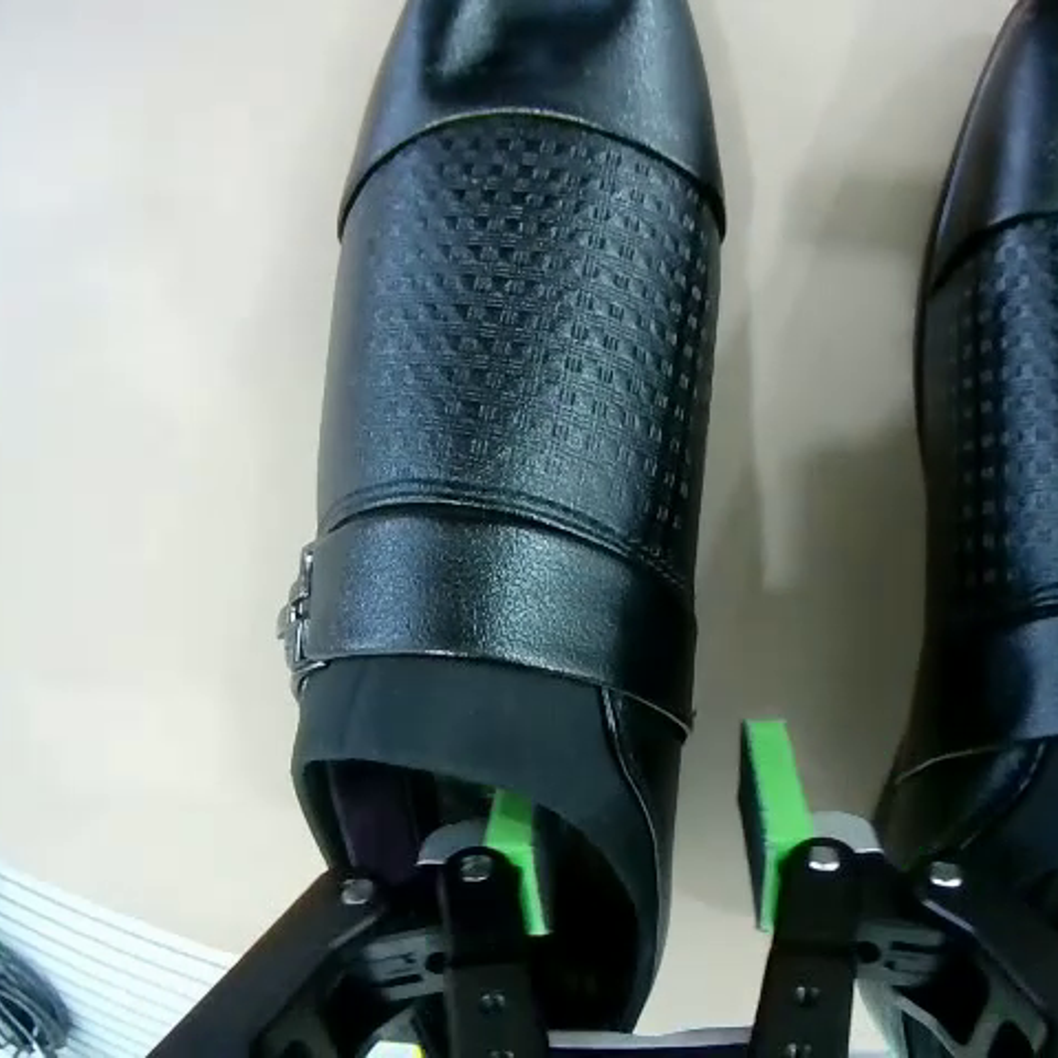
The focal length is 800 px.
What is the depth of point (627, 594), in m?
0.127
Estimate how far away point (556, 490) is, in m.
0.123
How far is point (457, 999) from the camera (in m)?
0.078
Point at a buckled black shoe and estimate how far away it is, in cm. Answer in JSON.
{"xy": [488, 629], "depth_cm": 11.5}
